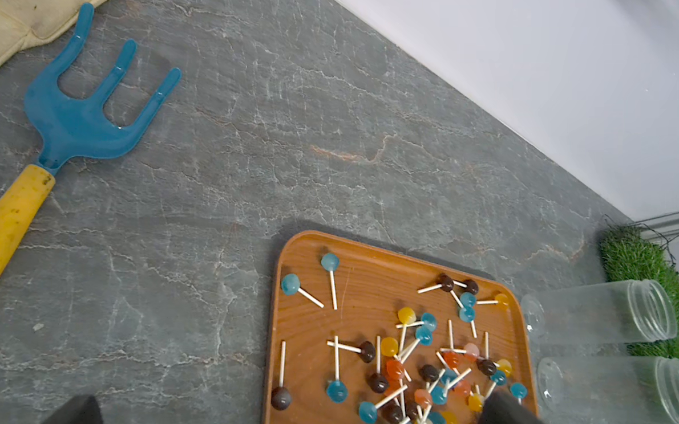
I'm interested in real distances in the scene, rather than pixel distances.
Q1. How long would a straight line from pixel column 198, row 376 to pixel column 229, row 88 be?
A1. 21.3 centimeters

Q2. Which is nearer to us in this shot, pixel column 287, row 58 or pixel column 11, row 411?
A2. Pixel column 11, row 411

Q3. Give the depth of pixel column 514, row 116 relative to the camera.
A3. 61.7 centimeters

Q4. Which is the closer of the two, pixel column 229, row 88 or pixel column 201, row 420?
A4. Pixel column 201, row 420

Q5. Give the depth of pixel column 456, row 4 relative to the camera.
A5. 48.3 centimeters

